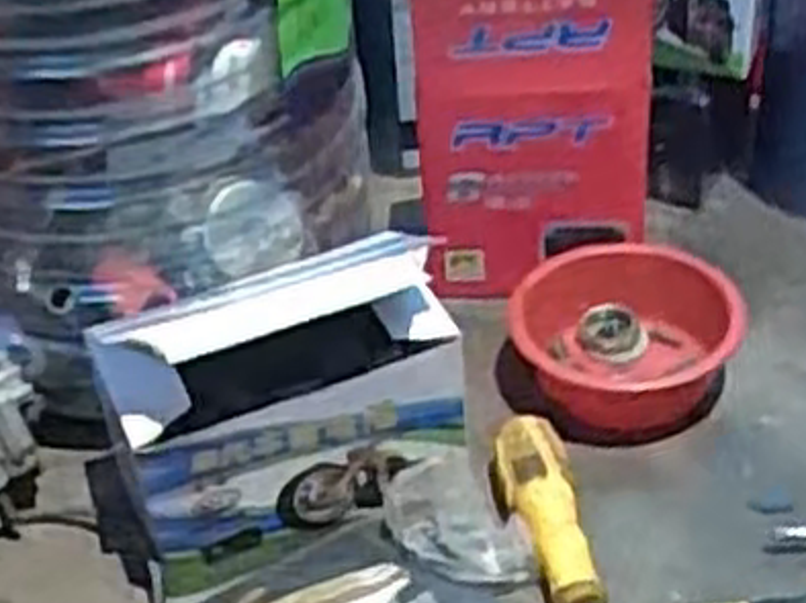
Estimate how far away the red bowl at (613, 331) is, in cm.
75.5
